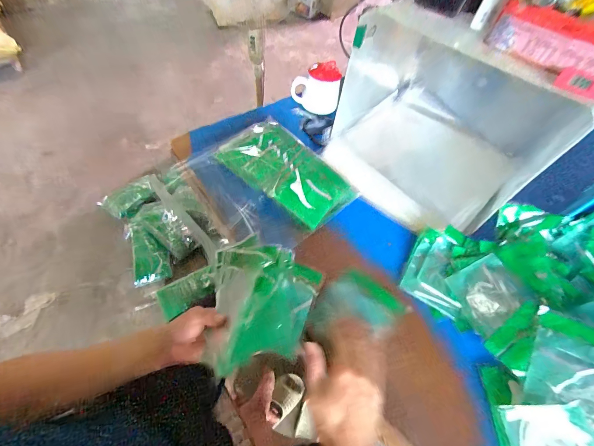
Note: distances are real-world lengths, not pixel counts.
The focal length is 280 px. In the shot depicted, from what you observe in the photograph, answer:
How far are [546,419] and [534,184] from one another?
14.75 inches

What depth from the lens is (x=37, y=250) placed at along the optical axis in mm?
1570

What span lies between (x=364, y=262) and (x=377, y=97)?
42.4 cm

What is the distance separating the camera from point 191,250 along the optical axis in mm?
1215

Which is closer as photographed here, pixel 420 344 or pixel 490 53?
pixel 490 53

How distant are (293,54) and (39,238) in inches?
80.77

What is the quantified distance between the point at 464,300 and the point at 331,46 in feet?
7.26

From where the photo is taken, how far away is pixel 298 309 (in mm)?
393

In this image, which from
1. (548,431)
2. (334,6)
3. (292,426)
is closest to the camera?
(548,431)

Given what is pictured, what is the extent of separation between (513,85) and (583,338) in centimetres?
48.6

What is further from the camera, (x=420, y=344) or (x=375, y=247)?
(x=375, y=247)

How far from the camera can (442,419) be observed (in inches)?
14.89

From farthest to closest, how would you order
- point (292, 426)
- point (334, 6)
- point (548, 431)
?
point (334, 6) > point (292, 426) > point (548, 431)

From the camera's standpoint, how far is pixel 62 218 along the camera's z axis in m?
1.66

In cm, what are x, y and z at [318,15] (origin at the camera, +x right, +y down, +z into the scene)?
(16.4, -157.5, 212.7)

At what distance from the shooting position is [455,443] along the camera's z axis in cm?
36.4

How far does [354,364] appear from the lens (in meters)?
0.36

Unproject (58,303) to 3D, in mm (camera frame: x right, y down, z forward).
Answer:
(-975, 330, 1141)

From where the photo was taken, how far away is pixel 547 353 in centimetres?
39.7

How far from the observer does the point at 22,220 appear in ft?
5.29

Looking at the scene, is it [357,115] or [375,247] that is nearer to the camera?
[375,247]

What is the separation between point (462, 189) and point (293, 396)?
829 mm

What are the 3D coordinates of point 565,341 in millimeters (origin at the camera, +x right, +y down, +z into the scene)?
(381, 167, 396)
